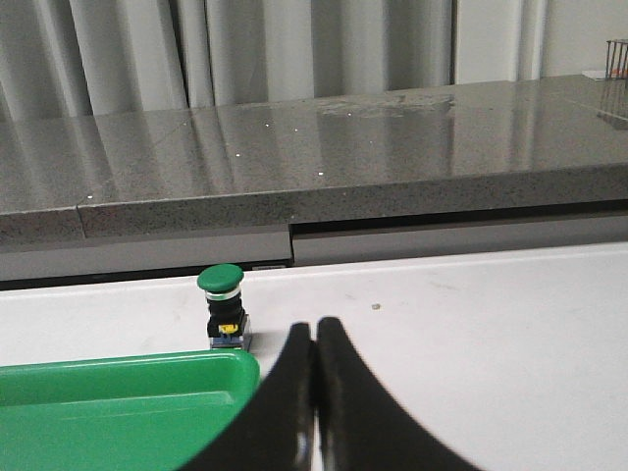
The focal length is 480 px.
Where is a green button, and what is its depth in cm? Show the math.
Position in the image: (219, 279)
Endpoints: (197, 278), (241, 278)
Size in the image = 241 - 197 = 44 px
Physical size ≈ 3.7 cm
Depth = focal length · physical size / size in the image = 480 · 3.7 / 44 = 40.4 cm
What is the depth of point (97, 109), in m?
1.114
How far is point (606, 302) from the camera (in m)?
0.448
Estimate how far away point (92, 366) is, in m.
0.386
